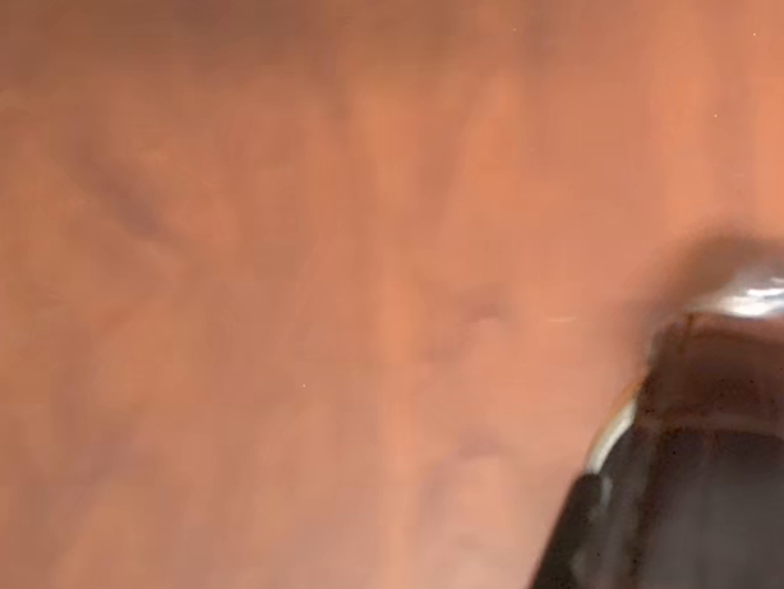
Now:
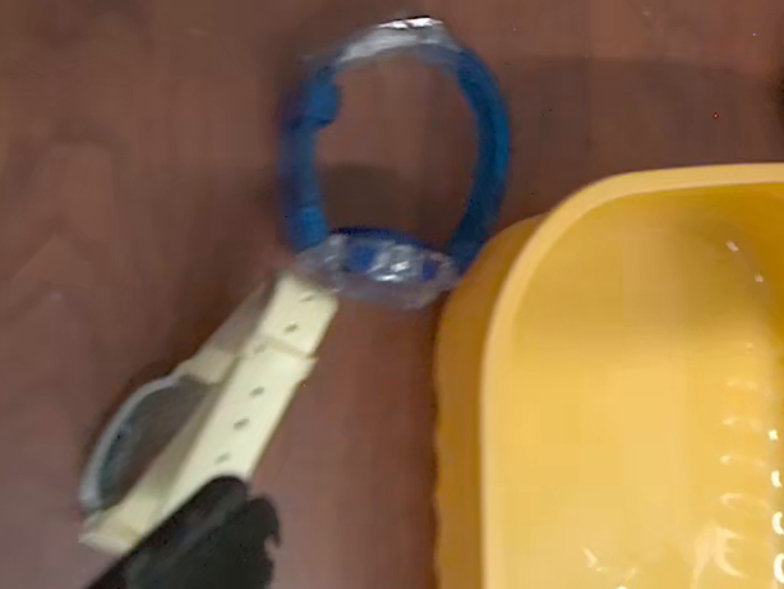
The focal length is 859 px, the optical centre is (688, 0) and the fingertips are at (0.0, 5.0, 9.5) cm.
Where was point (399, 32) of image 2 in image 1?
[756, 301]
